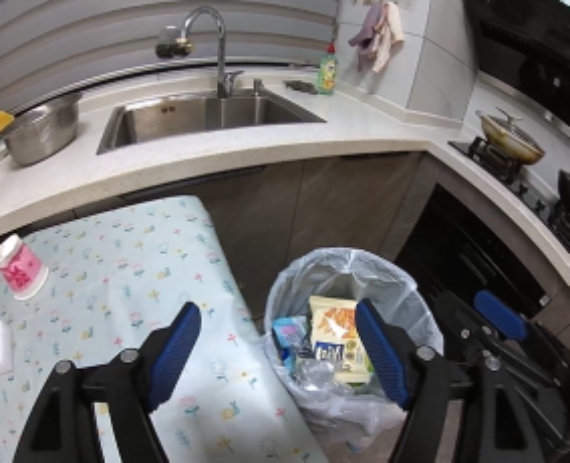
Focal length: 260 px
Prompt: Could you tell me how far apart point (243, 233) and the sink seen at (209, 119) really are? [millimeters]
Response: 485mm

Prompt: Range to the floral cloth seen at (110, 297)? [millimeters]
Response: 266mm

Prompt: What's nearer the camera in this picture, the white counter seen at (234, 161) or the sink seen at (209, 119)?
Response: The white counter

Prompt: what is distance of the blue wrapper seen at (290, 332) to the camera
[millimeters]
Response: 379mm

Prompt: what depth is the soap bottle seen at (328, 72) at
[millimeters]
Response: 862mm

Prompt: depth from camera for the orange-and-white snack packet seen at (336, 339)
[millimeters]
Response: 362mm

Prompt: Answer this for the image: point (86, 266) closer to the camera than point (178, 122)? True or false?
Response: True

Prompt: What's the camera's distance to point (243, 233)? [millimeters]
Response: 624mm

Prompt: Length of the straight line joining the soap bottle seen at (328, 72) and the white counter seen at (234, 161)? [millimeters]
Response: 697mm

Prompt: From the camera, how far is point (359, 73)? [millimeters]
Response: 907mm

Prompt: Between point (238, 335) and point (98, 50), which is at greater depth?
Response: Point (98, 50)

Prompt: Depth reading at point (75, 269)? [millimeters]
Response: 284mm

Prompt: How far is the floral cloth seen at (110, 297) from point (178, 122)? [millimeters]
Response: 711mm

